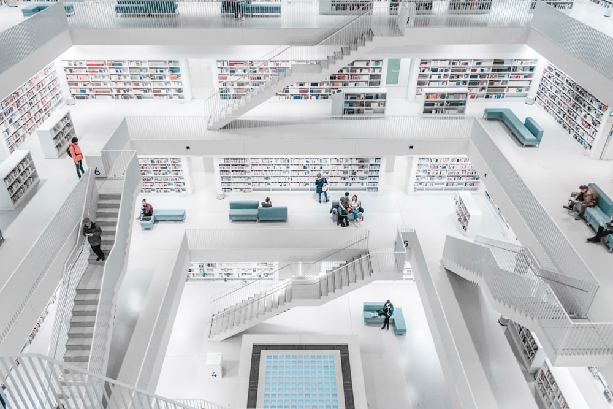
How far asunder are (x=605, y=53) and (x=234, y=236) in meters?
10.7

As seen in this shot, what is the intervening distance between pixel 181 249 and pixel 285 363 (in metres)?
4.48

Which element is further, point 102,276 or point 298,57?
point 298,57

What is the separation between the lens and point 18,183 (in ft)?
35.1

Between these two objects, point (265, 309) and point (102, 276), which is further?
point (265, 309)

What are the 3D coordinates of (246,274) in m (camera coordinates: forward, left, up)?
(16.88, 2.20, -2.54)

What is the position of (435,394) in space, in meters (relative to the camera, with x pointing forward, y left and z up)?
(13.23, -3.68, -5.42)

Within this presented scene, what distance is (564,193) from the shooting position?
440 inches

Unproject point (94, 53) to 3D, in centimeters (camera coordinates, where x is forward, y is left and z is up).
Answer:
(1480, 677, 481)

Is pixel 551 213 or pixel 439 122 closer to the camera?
pixel 551 213

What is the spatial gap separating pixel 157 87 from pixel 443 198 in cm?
1053

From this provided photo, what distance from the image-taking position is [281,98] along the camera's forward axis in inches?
635

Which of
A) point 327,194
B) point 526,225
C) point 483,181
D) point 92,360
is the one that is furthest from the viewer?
point 327,194

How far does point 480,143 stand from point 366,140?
126 inches

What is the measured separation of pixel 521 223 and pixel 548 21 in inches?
237

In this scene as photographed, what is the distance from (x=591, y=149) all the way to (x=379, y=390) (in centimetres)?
889

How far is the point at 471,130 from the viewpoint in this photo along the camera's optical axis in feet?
45.0

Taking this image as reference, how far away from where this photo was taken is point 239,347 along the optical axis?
14703 mm

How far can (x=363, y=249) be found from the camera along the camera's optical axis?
46.5ft

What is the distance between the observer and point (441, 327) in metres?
11.0

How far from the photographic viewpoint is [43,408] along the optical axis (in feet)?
17.0

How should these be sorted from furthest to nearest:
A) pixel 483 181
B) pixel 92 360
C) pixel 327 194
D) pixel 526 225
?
pixel 327 194 → pixel 483 181 → pixel 526 225 → pixel 92 360

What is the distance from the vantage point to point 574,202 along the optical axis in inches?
407
